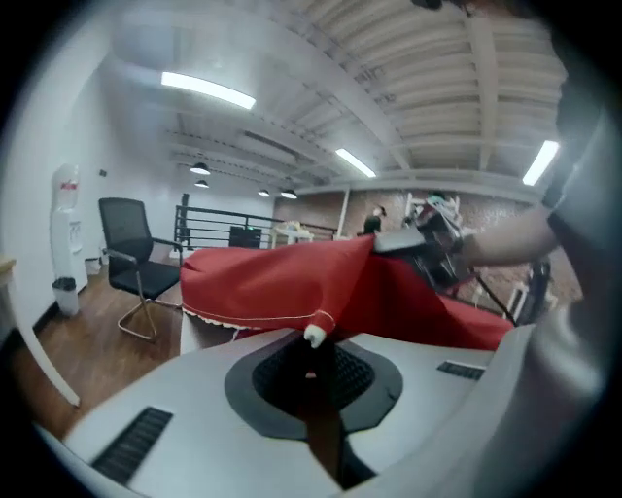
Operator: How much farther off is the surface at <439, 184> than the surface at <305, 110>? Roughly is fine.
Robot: 0.5 meters.
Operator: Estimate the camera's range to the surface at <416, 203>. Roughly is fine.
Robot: 2.6 meters.
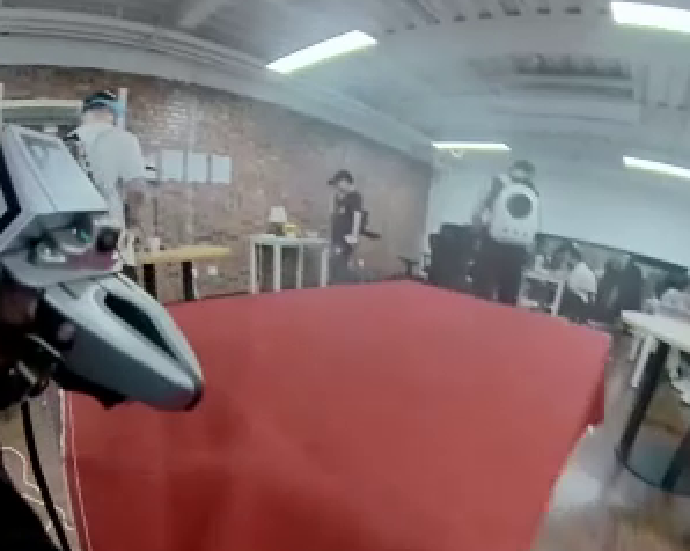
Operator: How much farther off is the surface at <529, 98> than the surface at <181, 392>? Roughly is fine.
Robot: 3.7 meters.
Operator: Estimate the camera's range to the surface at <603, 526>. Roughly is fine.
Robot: 0.9 meters.
